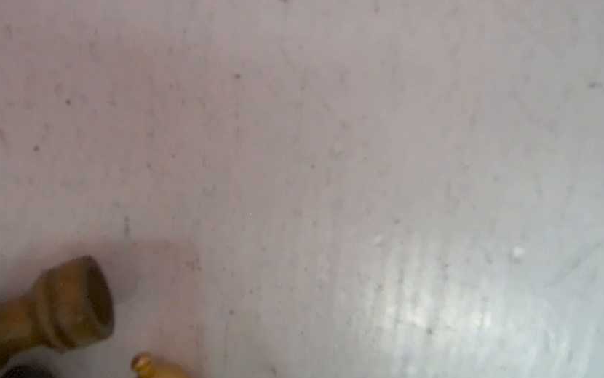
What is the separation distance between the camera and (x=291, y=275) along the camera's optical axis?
8.7 cm

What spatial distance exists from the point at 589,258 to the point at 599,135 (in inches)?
0.78

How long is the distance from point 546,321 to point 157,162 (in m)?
0.073

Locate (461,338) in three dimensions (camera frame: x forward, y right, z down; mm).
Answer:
(93, 28, 25)

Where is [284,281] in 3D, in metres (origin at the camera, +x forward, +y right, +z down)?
(0.087, -0.004, 0.015)

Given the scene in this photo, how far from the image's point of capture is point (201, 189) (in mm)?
81

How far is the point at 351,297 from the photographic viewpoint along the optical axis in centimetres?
8.9

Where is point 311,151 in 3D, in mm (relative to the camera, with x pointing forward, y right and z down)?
(81, 1, -6)

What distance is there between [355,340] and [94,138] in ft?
0.188

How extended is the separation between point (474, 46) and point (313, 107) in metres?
0.026

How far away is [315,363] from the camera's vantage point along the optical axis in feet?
0.301

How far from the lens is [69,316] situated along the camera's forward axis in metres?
0.071

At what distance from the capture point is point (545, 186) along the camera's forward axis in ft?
0.285

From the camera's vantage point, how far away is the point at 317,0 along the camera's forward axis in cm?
7.6

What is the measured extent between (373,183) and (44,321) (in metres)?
0.057

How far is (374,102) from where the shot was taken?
0.264 feet

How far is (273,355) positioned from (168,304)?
22mm

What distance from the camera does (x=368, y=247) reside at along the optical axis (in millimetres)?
87
